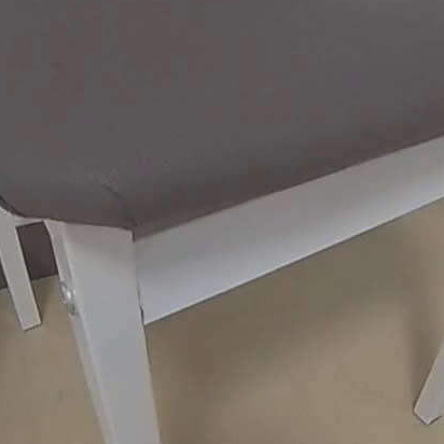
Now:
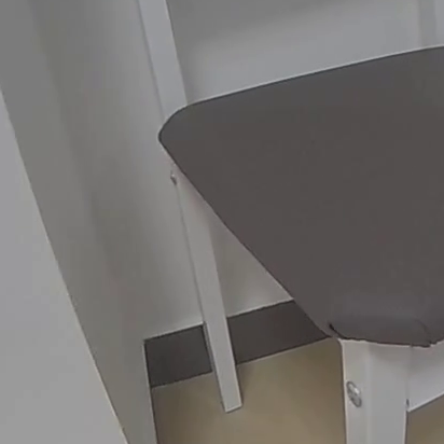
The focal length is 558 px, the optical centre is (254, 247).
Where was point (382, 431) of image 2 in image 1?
[109, 339]
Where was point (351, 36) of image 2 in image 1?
out of view
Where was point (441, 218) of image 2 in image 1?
[190, 73]
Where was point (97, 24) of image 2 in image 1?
out of view
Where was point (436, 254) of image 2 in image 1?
[165, 111]
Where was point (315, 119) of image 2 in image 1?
out of view
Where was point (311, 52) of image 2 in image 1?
out of view
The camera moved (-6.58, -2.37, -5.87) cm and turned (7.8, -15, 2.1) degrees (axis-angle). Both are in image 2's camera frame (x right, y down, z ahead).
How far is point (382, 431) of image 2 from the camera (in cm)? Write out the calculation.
In image 1: (109, 339)
Lens distortion: too large to triangulate
Estimated depth ≈ 28.5 cm
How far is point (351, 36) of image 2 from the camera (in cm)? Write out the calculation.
In image 1: out of view, so can't triangulate
Estimated depth ≈ 65.4 cm
